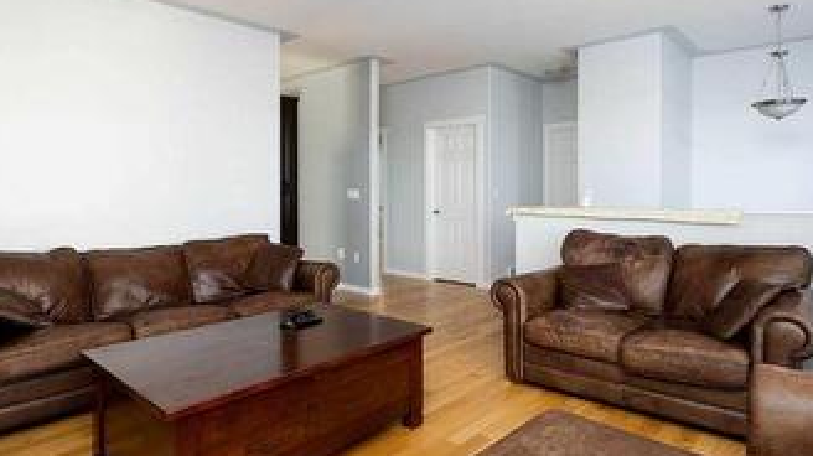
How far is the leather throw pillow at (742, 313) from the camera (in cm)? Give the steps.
Opposite edges: (710, 335), (772, 279)
Physical size ≈ 39.9 cm
Size in the image = √((772 - 710)² + (335 - 279)²) = 84 px
Focal length ≈ 510 px
Distance = focal length · physical size / size in the image = 510 · 39.9 / 84 = 242.2 cm
